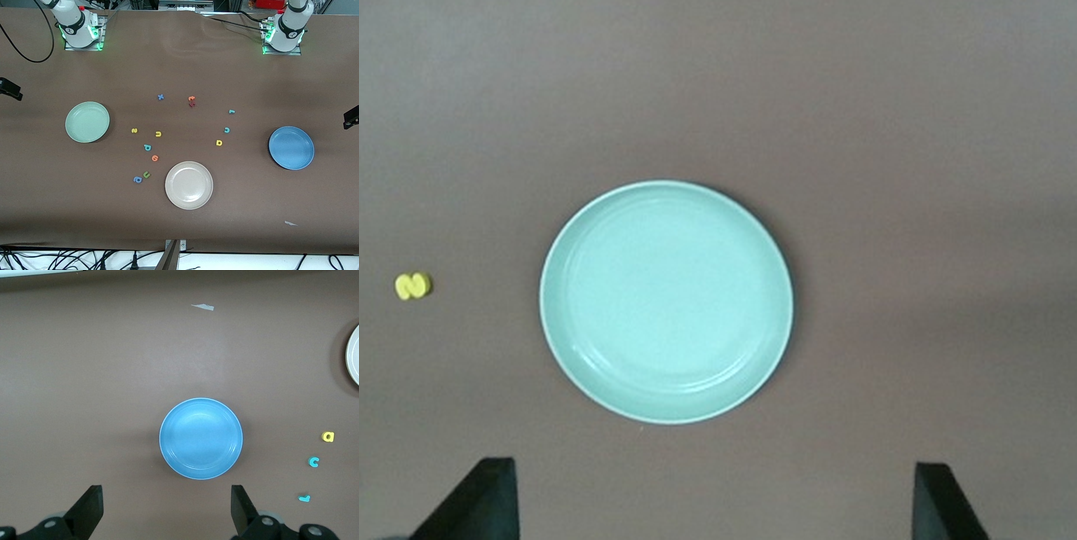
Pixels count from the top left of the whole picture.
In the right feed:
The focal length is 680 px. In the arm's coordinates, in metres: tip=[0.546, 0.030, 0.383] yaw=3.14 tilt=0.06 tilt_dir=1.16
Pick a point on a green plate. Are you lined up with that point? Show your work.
Green plate: at (666, 301)
Spot straight below the gripper: (757, 230)
Gap right in the picture ≈ -0.076 m
Gap up in the picture ≈ -0.061 m
Picture right, in the arm's axes = (cos(yaw), sin(yaw)) = (cos(3.14), sin(3.14)) = (-1.000, 0.002)
Picture up, in the arm's axes = (-sin(yaw), cos(yaw)) = (-0.002, -1.000)
Move = gap right × picture right + gap up × picture up = -0.076 × (-1.000, 0.002) + (-0.061) × (-0.002, -1.000) = (0.076, 0.061) m
Goal = tip + move = (0.546, 0.030) + (0.076, 0.061) = (0.622, 0.091) m
Distance to move = √(0.076² + 0.061²) = 0.097 m
Lined up (within 0.02 m)? 0.097 ≥ 0.02, so no
